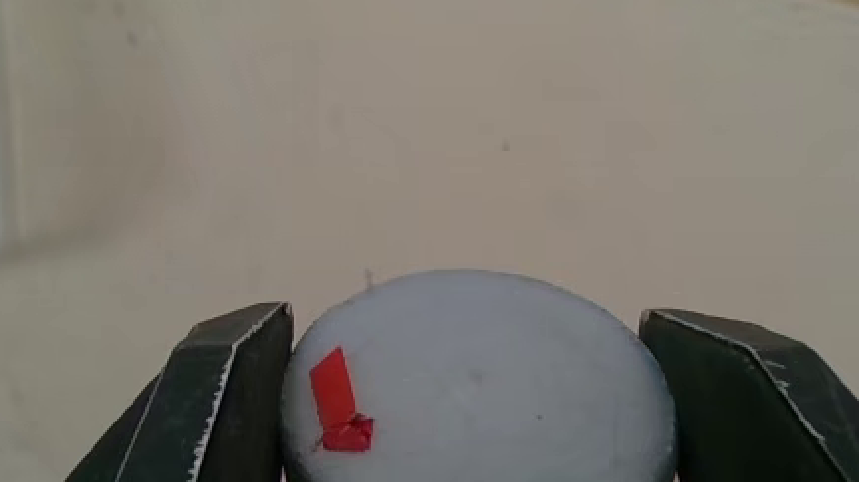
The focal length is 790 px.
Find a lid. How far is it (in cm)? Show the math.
Pixel: (481, 429)
Edges: (282, 438), (675, 438)
Size in pixels = 675 - 282 = 393 px
Real size ≈ 4.2 cm
Depth = focal length * real size / size in pixels = 790 * 4.2 / 393 = 8.4 cm
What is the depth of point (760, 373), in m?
0.073
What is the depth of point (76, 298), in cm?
14.7
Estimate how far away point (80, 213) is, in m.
0.157
